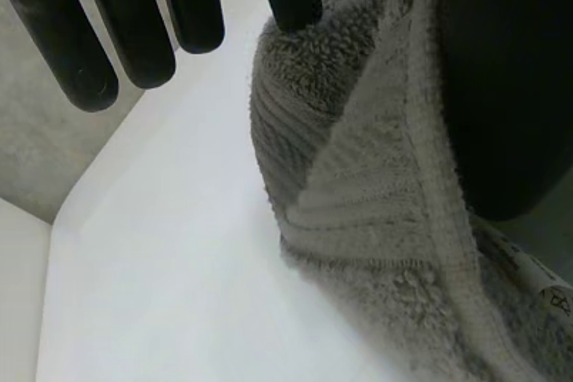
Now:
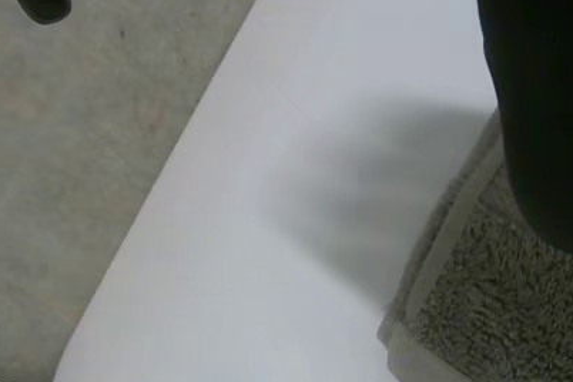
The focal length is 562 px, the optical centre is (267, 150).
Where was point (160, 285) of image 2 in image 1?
[151, 139]
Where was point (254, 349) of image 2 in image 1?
[205, 171]
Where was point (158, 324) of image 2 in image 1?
[144, 164]
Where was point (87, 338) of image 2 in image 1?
[89, 181]
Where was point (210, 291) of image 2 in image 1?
[185, 138]
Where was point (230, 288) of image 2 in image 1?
[199, 135]
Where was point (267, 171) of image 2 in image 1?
[245, 55]
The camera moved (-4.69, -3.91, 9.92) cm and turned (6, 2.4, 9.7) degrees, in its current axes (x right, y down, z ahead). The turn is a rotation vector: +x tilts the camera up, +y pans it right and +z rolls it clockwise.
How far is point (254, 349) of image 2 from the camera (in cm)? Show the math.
In image 1: (205, 171)
Lens distortion: small
With the camera's turn undone = (205, 171) rotated by (-6, -2.4, -9.7) degrees = (190, 243)
Parallax in y = 243 - 349 = -106 px
Pixels from centre = 243 - 150 = 93 px
Depth = (focal length × move down - pixels from centre × move ahead) / parallax = (562 × (-3.91) - 93 × 9.92) / (-106) = (-2197.42 - 922.56) / (-106) = -3119.98 / (-106) = 29.4 cm
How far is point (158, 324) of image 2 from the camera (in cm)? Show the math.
In image 1: (144, 164)
Lens distortion: small
With the camera's turn undone = (144, 164) rotated by (-6, -2.4, -9.7) degrees = (127, 246)
Parallax in y = 246 - 324 = -78 px
Pixels from centre = 246 - 150 = 96 px
Depth = (focal length × move down - pixels from centre × move ahead) / parallax = (562 × (-3.91) - 96 × 9.92) / (-78) = (-2197.42 - 952.32) / (-78) = -3149.74 / (-78) = 40.4 cm
